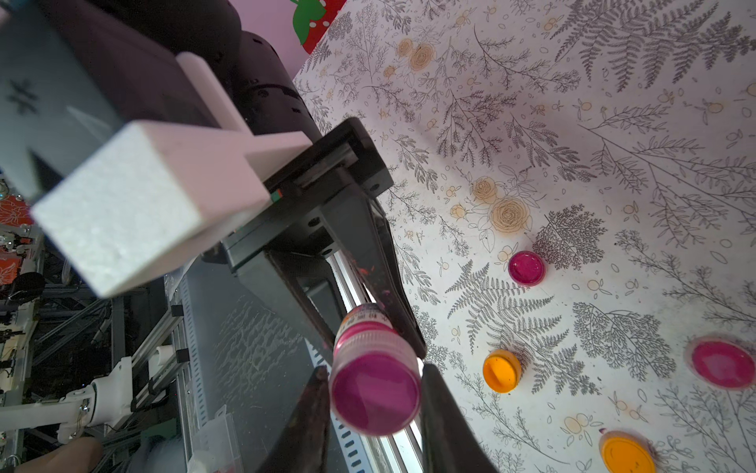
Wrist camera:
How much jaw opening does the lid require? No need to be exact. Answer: 3 cm.
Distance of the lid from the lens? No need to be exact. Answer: 8 cm.
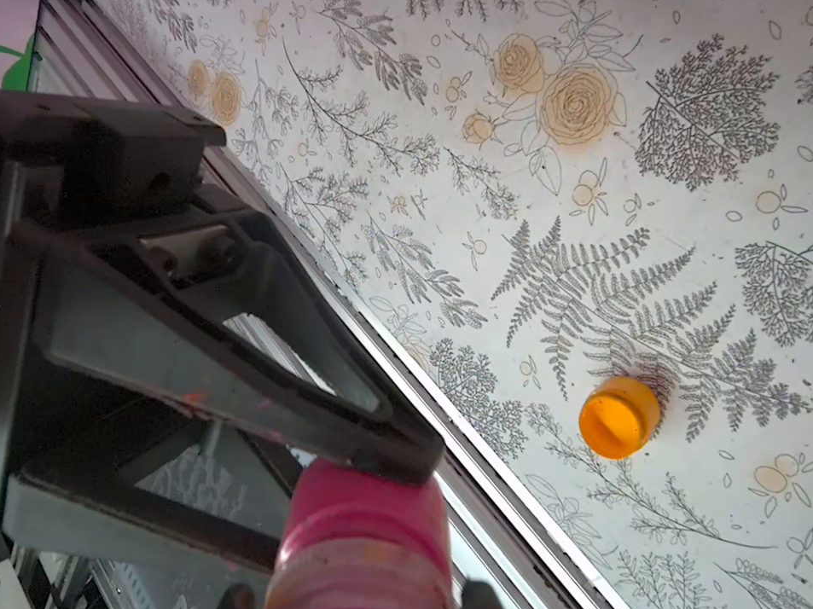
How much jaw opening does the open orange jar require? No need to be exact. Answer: 4 cm.
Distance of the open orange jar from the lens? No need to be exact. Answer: 28 cm.
